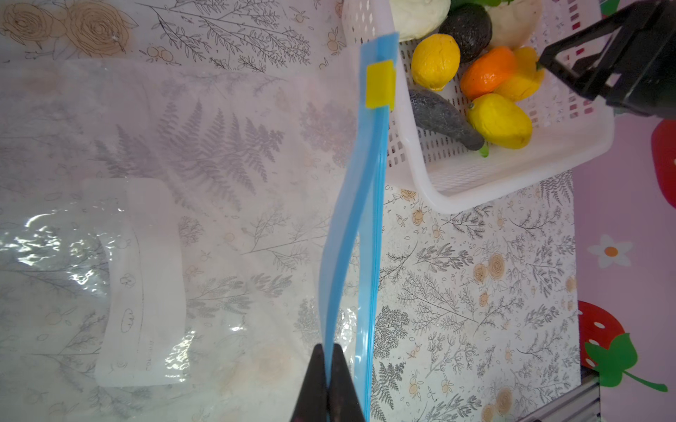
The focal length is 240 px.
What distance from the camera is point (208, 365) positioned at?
0.219m

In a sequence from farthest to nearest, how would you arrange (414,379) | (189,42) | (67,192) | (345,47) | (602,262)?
(602,262) > (414,379) > (345,47) > (189,42) > (67,192)

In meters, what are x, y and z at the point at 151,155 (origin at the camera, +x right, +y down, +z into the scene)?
(-0.153, -0.054, 0.205)

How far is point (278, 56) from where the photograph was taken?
0.250 m

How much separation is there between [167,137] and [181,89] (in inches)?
1.72

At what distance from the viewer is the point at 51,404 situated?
0.178 meters

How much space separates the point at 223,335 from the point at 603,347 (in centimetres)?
72.5

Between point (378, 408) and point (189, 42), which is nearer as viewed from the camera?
point (189, 42)

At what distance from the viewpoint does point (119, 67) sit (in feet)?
0.649

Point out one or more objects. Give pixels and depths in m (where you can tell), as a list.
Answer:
- crinkly zip-top bag (219, 146): 0.226 m
- basket (512, 183): 0.262 m
- zipper (343, 226)
- table (475, 256): 0.358 m

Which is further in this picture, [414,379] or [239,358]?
[414,379]

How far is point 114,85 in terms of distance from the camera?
197mm

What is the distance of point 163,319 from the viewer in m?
0.206

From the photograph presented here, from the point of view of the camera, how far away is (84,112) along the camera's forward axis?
0.189 m

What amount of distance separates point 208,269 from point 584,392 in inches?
28.77

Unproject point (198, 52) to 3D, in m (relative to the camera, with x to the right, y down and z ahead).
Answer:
(-0.121, -0.148, 0.221)

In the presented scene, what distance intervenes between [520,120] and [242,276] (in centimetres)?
39.5

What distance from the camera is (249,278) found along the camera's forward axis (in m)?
0.234
